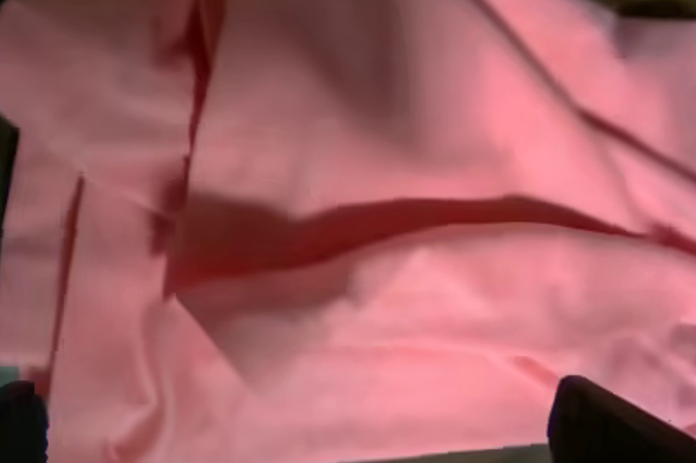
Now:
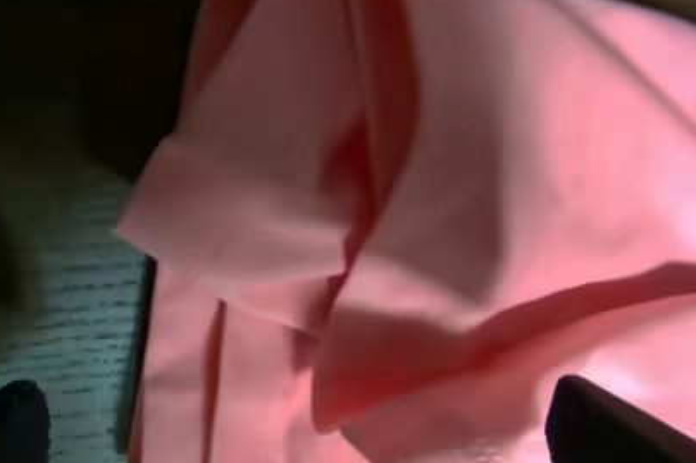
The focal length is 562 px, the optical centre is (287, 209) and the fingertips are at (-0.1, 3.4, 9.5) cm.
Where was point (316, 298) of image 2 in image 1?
[172, 181]
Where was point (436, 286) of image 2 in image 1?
[272, 176]
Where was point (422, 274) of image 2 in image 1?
[258, 162]
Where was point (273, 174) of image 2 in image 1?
[109, 43]
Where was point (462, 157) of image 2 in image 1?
[279, 48]
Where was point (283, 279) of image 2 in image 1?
[133, 155]
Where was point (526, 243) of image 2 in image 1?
[357, 147]
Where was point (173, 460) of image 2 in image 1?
[26, 322]
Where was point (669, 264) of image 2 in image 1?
[512, 196]
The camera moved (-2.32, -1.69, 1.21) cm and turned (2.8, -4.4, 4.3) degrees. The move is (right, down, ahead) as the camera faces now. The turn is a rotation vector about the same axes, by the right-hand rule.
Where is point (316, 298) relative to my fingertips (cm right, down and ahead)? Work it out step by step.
Same point in image 1: (172, 181)
Lens distortion: small
With the camera's turn undone = (172, 181) rotated by (-2.8, 4.4, -4.3) degrees = (216, 216)
Parallax in x = 216 − 316 = -100 px
Pixels from centre = 216 − 287 = -71 px
Depth = (focal length × move right − pixels from centre × move ahead) / parallax = (562 × (-2.32) − (-71) × 1.21) / (-100) = (-1303.84 − (-85.91)) / (-100) = -1217.93 / (-100) = 12.2 cm
Right of the camera = (x − centre x) × depth / focal length = (316 − 287) × 12.2 / 562 = 0.6 cm
Down from the camera = (y − centre y) × depth / focal length = (298 − 209) × 12.2 / 562 = 1.9 cm
From the fingertips = (right, down, depth) − fingertips = (0.6, 1.9, 12.2) − (-0.1, 3.4, 9.5) = (0.7, -1.5, 2.7) cm
Would closing now pinch that exact spot? no
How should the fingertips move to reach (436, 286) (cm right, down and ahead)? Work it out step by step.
Same point in image 1: (272, 176)
Lens distortion: small
With the camera's turn undone = (272, 176) rotated by (-2.8, 4.4, -4.3) degrees = (314, 203)
Parallax in x = 314 − 436 = -122 px
Pixels from centre = 314 − 287 = 27 px
Depth = (focal length × move right − pixels from centre × move ahead) / parallax = (562 × (-2.32) − 27 × 1.21) / (-122) = (-1303.84 − 32.67) / (-122) = -1336.51 / (-122) = 11.0 cm
Right of the camera = (x − centre x) × depth / focal length = (436 − 287) × 11.0 / 562 = 2.9 cm
Down from the camera = (y − centre y) × depth / focal length = (286 − 209) × 11.0 / 562 = 1.5 cm
From the fingertips = (right, down, depth) − fingertips = (2.9, 1.5, 11.0) − (-0.1, 3.4, 9.5) = (3.0, -1.9, 1.5) cm
Would closing now pinch that exact spot? no
